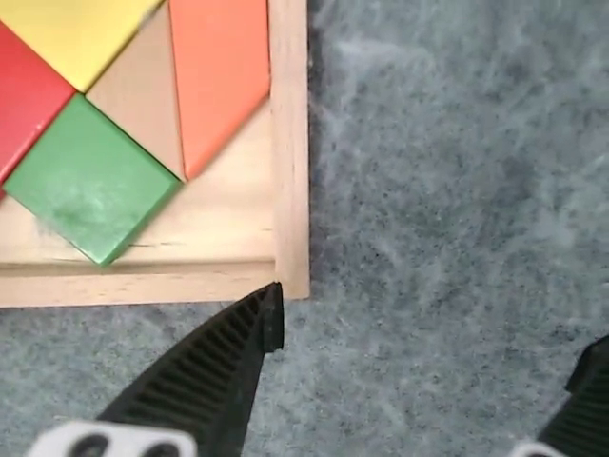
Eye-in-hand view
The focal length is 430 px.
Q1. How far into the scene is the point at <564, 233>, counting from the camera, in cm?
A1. Its depth is about 14.5 centimetres.

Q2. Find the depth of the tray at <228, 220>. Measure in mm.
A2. I'd estimate 138 millimetres.

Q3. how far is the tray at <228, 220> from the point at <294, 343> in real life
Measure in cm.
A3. About 4.9 centimetres, straight-line.

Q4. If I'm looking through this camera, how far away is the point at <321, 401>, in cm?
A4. Its depth is about 15.6 centimetres.

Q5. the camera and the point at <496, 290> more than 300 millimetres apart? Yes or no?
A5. No

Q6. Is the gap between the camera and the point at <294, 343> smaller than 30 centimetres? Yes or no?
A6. Yes

